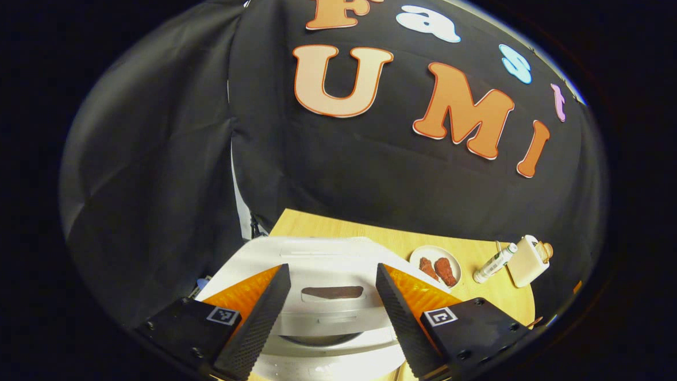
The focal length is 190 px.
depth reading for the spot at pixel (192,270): 59.3 centimetres.
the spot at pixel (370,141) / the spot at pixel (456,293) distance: 60.5 centimetres.
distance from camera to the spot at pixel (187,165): 48.1 centimetres.
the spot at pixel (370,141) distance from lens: 56.2 centimetres.
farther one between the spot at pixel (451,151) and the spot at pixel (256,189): The spot at pixel (256,189).
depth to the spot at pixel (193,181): 53.2 centimetres.
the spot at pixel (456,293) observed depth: 37.8 centimetres.
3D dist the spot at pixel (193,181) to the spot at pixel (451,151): 92.7 centimetres.
